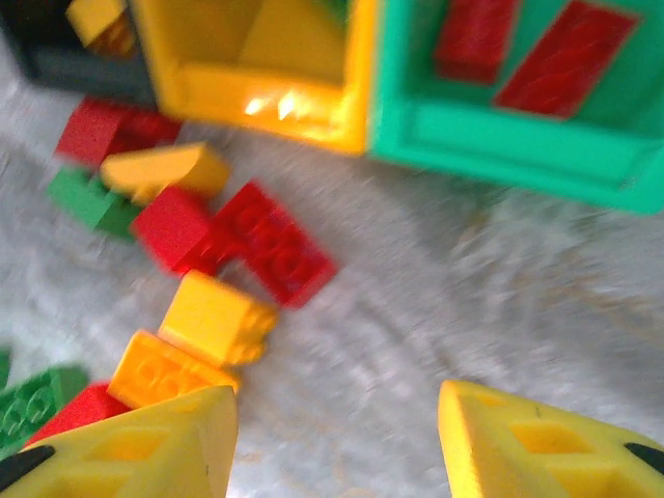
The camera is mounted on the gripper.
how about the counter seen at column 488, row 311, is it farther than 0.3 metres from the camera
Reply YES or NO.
NO
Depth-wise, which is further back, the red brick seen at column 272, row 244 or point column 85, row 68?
point column 85, row 68
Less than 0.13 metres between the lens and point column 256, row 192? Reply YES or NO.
NO
